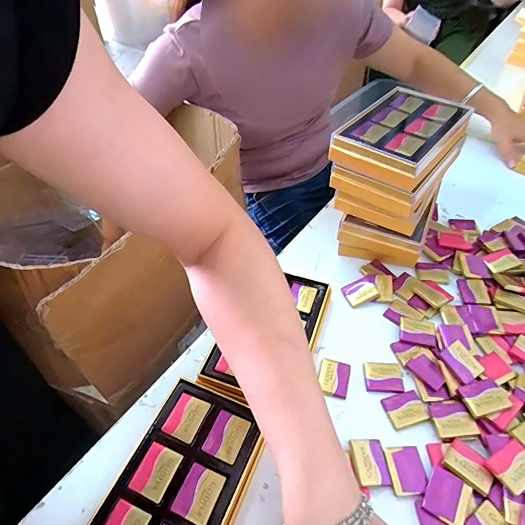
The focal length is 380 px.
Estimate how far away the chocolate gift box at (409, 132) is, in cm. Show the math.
Edges: (329, 158), (471, 111)
Physical size: about 18.0 cm
Size in the image = sqrt((471 - 329)^2 + (158 - 111)^2) = 150 px
Depth = focal length * physical size / size in the image = 380 * 18.0 / 150 = 45.6 cm
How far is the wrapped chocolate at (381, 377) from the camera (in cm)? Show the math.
Edges: (364, 377), (402, 377)
Physical size: about 4.2 cm
Size in the image = 402 - 364 = 38 px
Depth = focal length * physical size / size in the image = 380 * 4.2 / 38 = 42.0 cm
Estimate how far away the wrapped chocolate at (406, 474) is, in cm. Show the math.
Edges: (401, 446), (412, 496)
Physical size: about 4.6 cm
Size in the image = sqrt((412 - 401)^2 + (496 - 446)^2) = 51 px
Depth = focal length * physical size / size in the image = 380 * 4.6 / 51 = 34.3 cm
